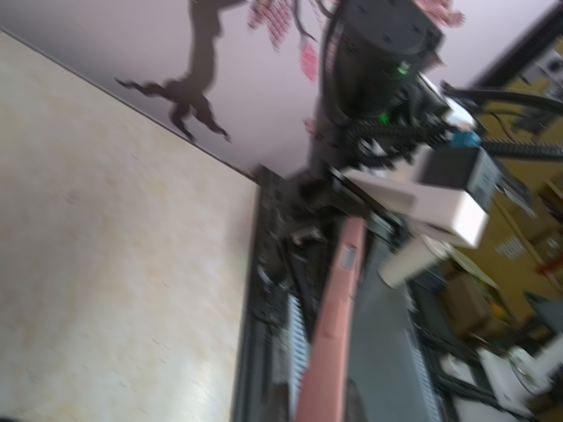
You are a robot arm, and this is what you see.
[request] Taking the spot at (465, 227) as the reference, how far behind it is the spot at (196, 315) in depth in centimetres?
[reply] 32.0
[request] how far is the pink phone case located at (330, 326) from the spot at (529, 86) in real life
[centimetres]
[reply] 83.7
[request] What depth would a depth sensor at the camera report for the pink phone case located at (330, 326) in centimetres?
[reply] 9.4
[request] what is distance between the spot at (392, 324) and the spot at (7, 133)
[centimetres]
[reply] 80.6
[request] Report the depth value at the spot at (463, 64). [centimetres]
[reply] 66.2
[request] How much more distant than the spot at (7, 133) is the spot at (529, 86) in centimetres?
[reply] 18.4
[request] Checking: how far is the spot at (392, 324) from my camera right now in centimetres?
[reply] 75.0
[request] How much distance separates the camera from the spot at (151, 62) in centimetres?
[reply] 68.7
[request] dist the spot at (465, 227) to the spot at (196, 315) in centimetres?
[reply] 41.1
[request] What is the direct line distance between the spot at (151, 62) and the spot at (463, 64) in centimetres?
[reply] 66.6
